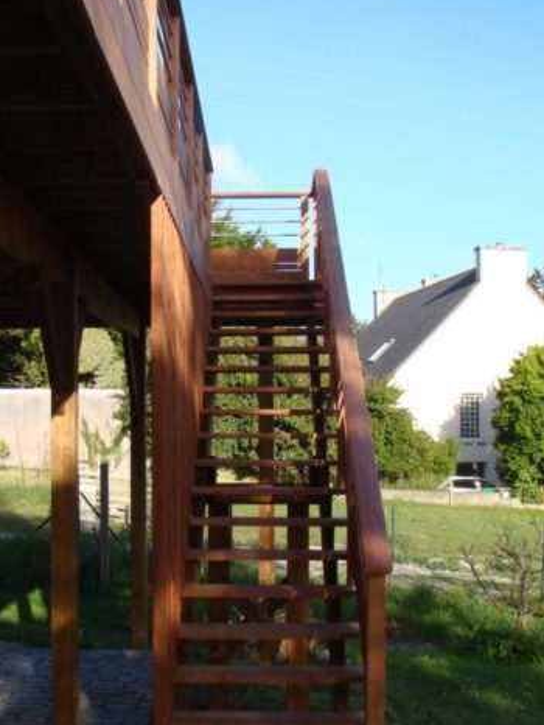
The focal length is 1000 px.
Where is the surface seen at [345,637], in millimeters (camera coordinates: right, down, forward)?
(337, 1250, 4521)

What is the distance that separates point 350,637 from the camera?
4.53 meters

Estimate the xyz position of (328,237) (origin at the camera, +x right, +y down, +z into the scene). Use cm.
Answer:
(37, -82, 673)

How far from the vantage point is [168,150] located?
475 centimetres

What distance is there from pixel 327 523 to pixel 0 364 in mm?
23835

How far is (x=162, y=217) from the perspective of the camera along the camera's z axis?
4361 millimetres

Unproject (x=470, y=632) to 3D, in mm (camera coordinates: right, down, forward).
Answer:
(1792, 2440, 9039)

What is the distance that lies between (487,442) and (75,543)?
2492 cm

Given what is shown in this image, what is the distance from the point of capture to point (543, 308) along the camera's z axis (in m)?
30.5

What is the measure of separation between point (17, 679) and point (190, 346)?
9.53 feet

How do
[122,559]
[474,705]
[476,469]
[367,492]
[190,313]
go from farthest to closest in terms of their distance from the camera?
[476,469] > [122,559] > [474,705] > [190,313] > [367,492]

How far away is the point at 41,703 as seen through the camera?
616 centimetres

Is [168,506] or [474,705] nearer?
[168,506]

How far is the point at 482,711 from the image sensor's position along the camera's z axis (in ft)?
22.1

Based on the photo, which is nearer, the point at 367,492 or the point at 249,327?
the point at 367,492

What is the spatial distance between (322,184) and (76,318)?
281cm

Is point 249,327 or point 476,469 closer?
point 249,327

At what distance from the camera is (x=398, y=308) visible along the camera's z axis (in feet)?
129

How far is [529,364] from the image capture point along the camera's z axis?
25.2m

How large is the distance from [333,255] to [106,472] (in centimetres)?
532

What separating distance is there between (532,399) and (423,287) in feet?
52.1

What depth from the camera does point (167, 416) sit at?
13.9ft

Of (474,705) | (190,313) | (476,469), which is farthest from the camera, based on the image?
(476,469)
